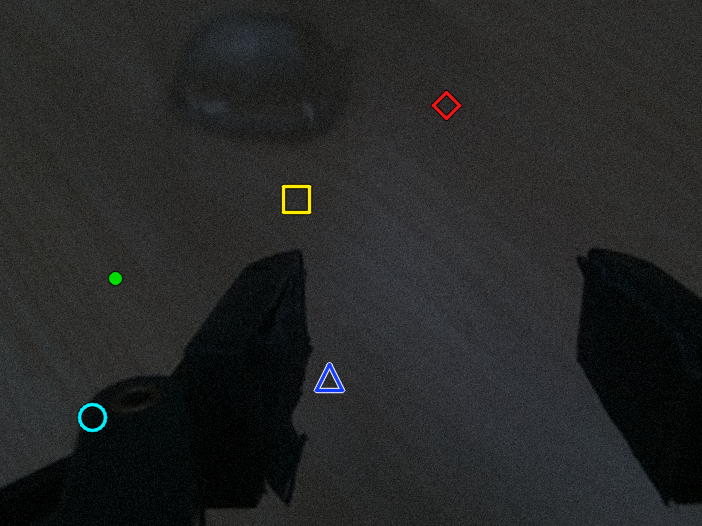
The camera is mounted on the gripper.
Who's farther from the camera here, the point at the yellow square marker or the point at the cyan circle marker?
the point at the yellow square marker

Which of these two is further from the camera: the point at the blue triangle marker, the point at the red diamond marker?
the point at the red diamond marker

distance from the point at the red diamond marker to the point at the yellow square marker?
7.9 cm

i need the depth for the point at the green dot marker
18.5 cm

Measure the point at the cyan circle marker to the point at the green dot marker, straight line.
12.9 cm

